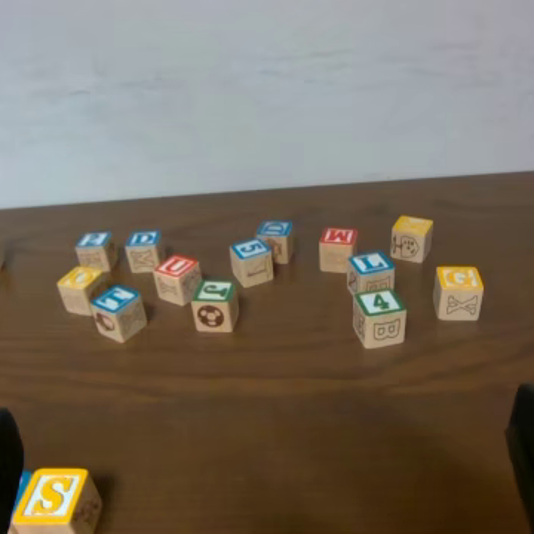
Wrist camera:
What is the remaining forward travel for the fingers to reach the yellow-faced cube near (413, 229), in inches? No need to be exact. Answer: 13in or so.
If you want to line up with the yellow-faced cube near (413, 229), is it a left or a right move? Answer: Right, no doubt.
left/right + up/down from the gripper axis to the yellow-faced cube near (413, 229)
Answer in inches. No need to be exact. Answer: You'd move 6in right and 3in down.
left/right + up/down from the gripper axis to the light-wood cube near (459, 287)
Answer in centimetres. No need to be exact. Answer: Go 15cm right and 9cm down.
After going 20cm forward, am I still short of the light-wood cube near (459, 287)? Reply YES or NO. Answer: YES
